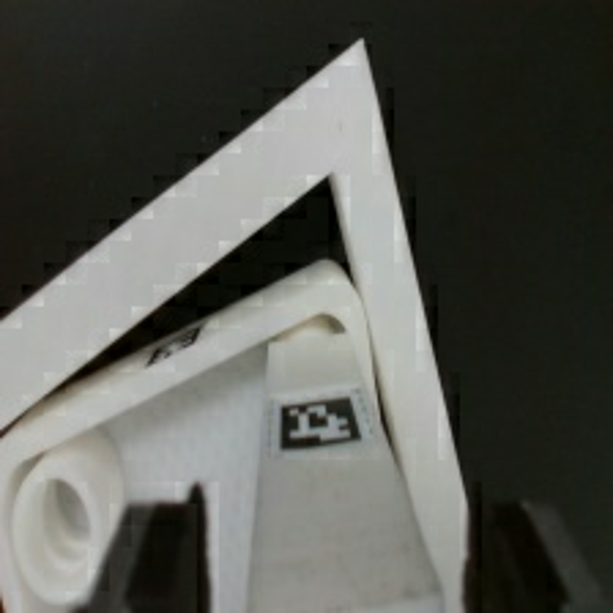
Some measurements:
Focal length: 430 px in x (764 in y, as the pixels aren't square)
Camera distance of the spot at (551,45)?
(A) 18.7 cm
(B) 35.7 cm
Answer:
A
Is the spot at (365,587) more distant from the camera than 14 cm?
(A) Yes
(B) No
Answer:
B
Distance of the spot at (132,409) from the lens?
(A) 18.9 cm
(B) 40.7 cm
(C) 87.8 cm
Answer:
A
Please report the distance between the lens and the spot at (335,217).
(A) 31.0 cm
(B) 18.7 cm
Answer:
B
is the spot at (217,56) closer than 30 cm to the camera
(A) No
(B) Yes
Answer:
B
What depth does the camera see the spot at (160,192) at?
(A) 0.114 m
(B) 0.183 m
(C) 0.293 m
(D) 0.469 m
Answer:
B
